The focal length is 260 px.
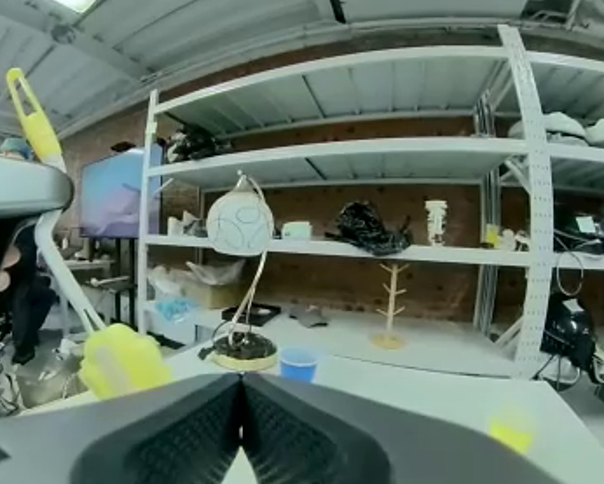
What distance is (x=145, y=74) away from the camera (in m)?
2.318

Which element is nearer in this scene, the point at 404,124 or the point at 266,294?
the point at 404,124

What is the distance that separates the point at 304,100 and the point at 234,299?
1.305 meters

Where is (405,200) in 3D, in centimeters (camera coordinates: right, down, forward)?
(66.1, -26.3, 166.9)

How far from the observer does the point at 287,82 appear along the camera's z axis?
4.347ft

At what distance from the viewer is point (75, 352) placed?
4.369 ft

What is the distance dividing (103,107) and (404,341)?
3.716 metres

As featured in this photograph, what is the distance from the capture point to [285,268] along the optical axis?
6.275 ft

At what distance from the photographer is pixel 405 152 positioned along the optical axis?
3.776 ft

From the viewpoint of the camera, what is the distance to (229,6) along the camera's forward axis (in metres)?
1.713

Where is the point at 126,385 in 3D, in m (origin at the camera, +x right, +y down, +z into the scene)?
(-0.103, 0.089, 0.125)

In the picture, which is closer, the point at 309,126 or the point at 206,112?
the point at 206,112

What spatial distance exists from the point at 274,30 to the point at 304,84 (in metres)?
1.318

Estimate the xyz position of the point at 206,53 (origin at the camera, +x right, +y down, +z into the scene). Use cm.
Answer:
(-77.8, -170.4, 197.1)

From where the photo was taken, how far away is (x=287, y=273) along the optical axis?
75.04 inches

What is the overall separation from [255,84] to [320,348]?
1.340 metres

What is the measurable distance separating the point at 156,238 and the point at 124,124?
2071 mm

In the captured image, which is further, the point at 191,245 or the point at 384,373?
the point at 191,245

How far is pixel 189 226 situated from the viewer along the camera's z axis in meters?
1.438

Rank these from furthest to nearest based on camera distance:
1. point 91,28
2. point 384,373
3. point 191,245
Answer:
point 91,28, point 191,245, point 384,373

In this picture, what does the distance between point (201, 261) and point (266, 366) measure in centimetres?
172.8

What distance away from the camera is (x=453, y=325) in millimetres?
1474

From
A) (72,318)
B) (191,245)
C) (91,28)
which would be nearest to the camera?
(191,245)
